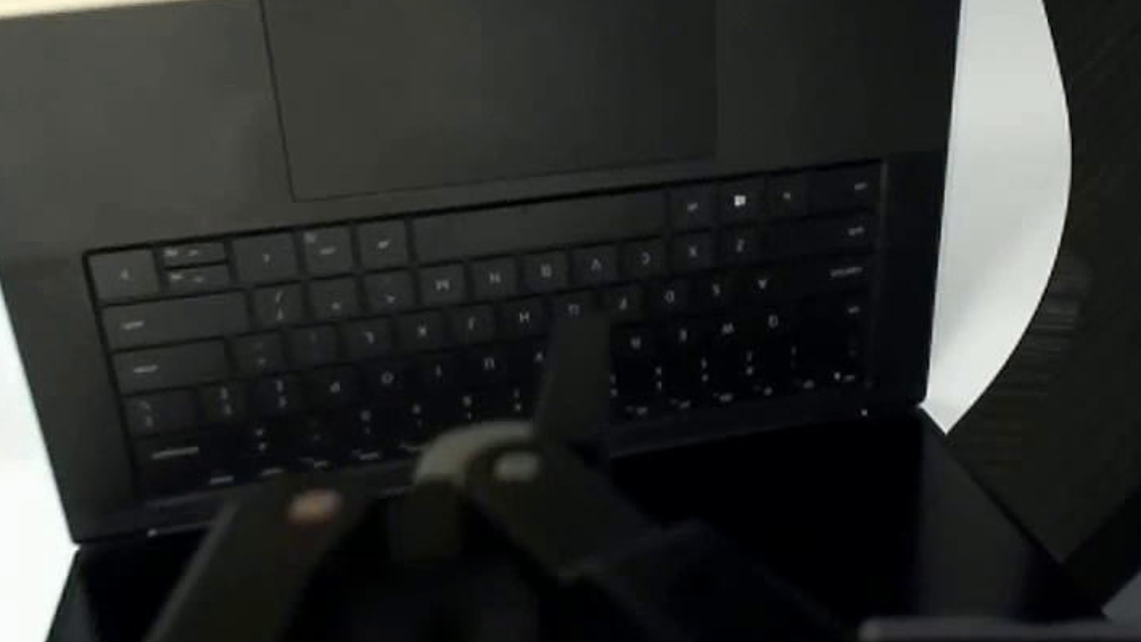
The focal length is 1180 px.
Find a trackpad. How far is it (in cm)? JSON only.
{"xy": [522, 69], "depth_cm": 41.0}
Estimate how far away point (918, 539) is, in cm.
45.0
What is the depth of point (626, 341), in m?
0.465
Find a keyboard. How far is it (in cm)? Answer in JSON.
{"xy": [314, 343], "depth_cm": 42.9}
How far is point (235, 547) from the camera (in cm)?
10.4
